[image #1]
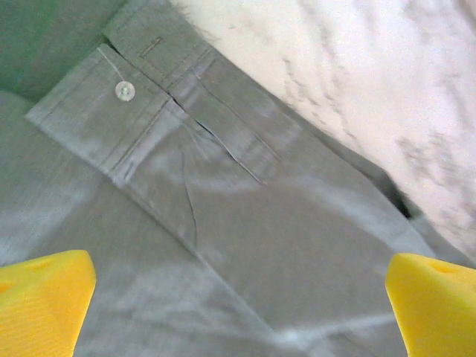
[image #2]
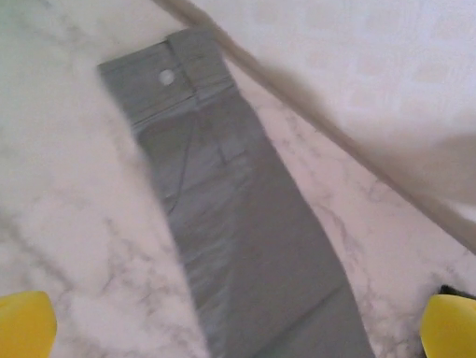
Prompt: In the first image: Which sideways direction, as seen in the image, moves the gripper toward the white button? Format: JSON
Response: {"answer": "left"}

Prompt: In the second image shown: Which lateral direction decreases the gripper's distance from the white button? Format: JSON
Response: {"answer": "left"}

